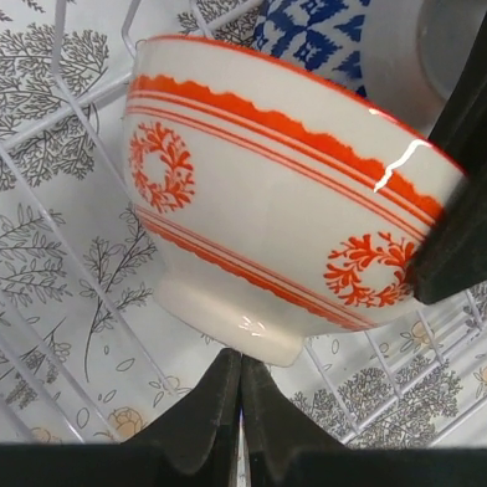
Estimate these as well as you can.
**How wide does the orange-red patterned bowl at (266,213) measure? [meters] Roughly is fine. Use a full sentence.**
The estimated width of the orange-red patterned bowl at (266,213) is 0.07 m.

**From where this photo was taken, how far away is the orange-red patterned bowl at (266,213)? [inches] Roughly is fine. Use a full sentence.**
From the viewpoint of this photo, the orange-red patterned bowl at (266,213) is 4 in away.

